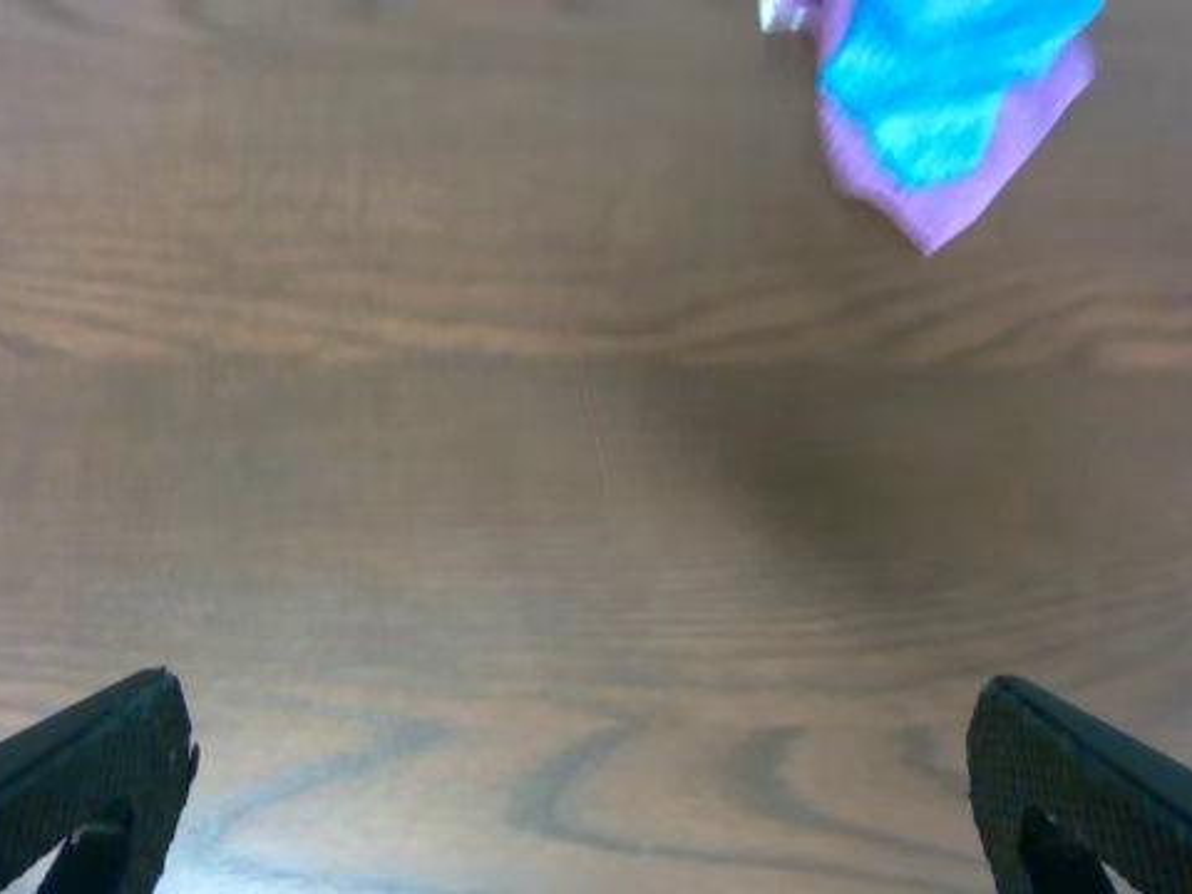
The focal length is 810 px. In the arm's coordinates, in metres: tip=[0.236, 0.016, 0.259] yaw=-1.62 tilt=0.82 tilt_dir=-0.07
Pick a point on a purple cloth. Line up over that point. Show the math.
Purple cloth: at (932, 212)
Going straight down, the gripper lands at: (555, 765)
Gap right in the picture ≈ 0.207 m
Gap up in the picture ≈ 0.290 m
Picture right, in the arm's axes = (cos(yaw), sin(yaw)) = (cos(-1.62), sin(-1.62)) = (-0.049, -0.999)
Picture up, in the arm's axes = (-sin(yaw), cos(yaw)) = (0.999, -0.049)
Move = gap right · picture right + gap up · picture up = 0.207 · (-0.049, -0.999) + 0.290 · (0.999, -0.049) = (0.280, -0.221) m
Target = tip + move = (0.236, 0.016) + (0.280, -0.221) = (0.516, -0.205) m
Distance to move = √(0.280² + (-0.221)²) = 0.357 m
Lined up before the move (within 0.02 m)? 0.357 ≥ 0.02, so no
